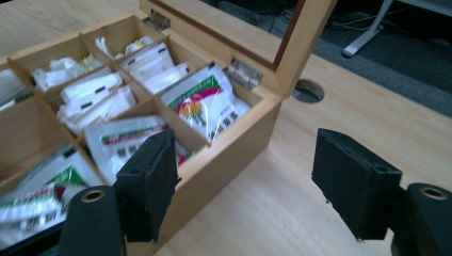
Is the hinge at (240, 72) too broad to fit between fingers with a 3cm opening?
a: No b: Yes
a: No
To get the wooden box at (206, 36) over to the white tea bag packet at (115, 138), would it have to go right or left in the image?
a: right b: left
b: left
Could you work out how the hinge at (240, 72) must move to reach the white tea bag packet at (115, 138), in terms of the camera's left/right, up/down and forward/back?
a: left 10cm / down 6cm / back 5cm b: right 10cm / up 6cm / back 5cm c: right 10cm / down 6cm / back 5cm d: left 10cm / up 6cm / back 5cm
a: left 10cm / down 6cm / back 5cm
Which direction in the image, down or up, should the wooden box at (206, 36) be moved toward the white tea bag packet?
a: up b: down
b: down
